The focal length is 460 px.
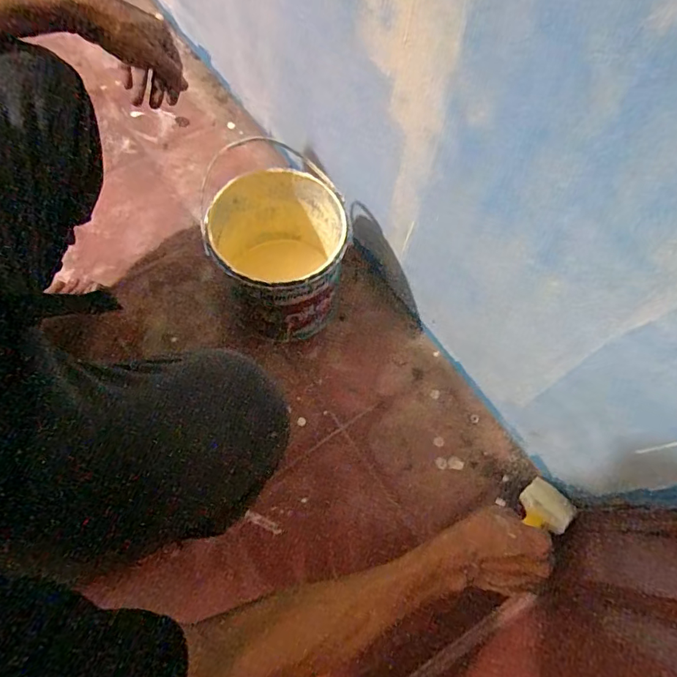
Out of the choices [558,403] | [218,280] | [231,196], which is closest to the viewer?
[558,403]

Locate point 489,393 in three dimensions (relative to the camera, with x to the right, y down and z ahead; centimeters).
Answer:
(21.3, 7.7, 64.6)

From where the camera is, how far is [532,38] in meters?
0.32

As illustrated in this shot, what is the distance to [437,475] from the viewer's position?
2.068 ft

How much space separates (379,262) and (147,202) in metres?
0.39

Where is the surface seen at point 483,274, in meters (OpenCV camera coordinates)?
(0.159, -0.070, 0.505)

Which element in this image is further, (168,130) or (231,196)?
(168,130)

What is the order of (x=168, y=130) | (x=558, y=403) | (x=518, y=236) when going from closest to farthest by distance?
(x=518, y=236), (x=558, y=403), (x=168, y=130)

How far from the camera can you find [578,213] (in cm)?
36.2

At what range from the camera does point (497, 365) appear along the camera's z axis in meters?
0.59

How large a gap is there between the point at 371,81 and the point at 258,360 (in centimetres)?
38.2

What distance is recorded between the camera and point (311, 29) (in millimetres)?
518

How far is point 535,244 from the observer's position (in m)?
0.42

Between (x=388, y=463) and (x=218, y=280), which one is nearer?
(x=388, y=463)

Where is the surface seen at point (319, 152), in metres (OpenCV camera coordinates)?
(-0.027, -0.268, 0.664)

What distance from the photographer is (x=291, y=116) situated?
680 millimetres

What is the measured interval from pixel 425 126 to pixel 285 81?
0.962 feet

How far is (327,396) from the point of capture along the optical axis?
669 millimetres

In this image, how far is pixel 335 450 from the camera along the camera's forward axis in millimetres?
642

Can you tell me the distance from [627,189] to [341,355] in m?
0.44

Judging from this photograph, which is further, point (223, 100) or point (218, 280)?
point (223, 100)

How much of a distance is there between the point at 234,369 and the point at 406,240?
29.4 cm

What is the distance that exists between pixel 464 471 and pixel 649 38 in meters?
0.51
